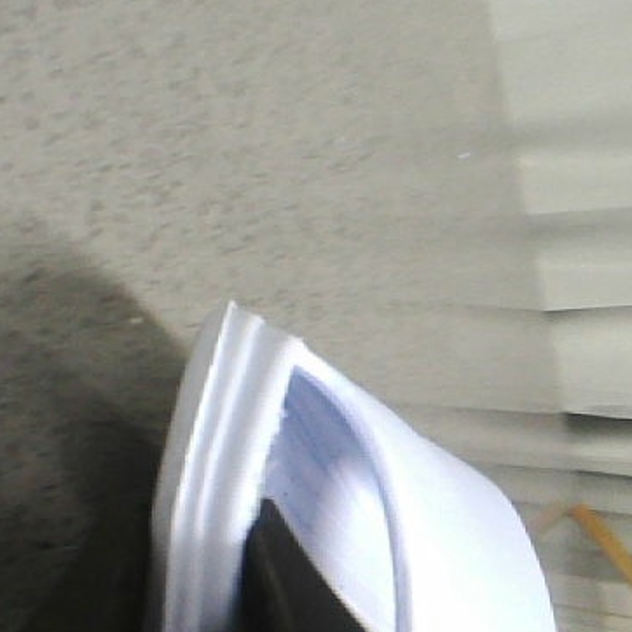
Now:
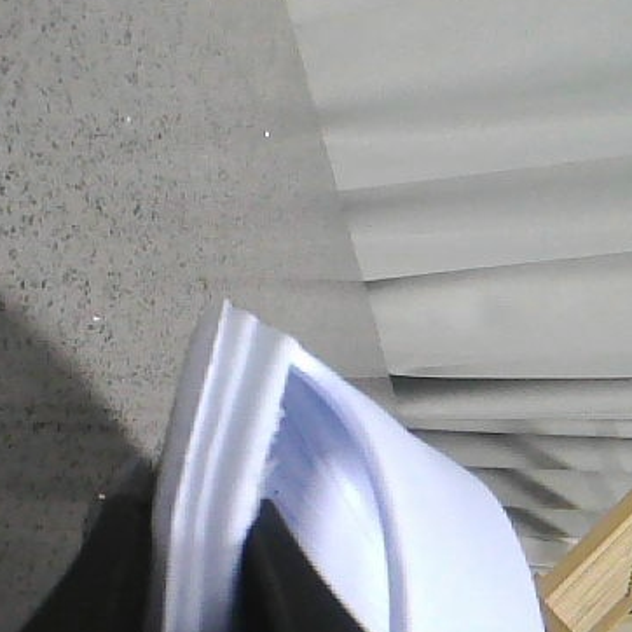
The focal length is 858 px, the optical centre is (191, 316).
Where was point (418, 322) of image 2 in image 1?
[602, 357]
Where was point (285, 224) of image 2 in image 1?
[474, 248]
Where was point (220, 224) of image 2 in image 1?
[414, 247]
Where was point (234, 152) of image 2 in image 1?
[432, 174]
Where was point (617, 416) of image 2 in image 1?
out of view
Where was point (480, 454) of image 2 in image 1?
out of view
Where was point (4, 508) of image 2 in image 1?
hidden
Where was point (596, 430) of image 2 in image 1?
out of view
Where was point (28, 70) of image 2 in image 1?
[256, 94]
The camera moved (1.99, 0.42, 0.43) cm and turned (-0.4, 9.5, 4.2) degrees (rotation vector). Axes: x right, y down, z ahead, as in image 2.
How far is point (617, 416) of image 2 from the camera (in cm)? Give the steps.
In image 1: out of view, so can't triangulate
Estimated depth ≈ 97.4 cm
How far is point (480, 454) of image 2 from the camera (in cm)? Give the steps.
In image 1: out of view, so can't triangulate
Estimated depth ≈ 113.0 cm
